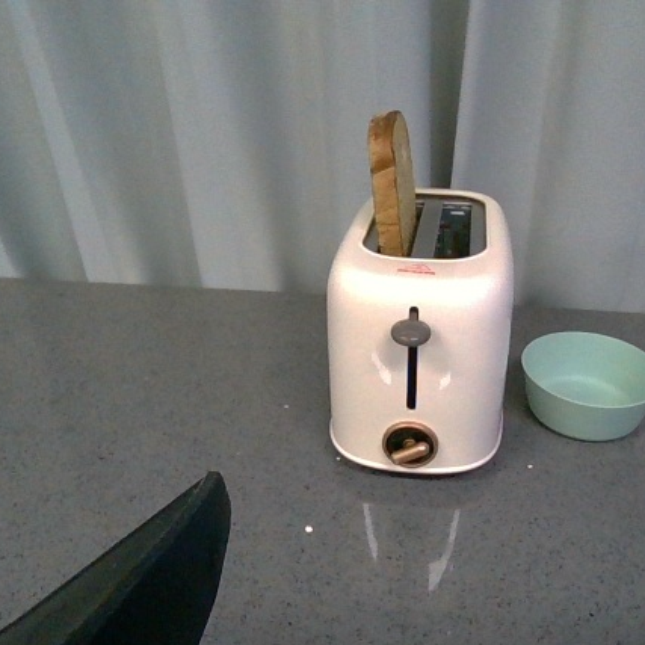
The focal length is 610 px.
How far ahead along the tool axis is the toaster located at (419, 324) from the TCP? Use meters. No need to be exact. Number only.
0.25
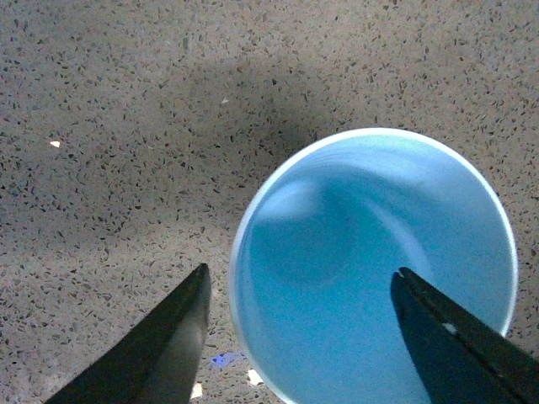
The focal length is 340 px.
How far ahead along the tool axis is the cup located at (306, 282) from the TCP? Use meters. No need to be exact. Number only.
0.05
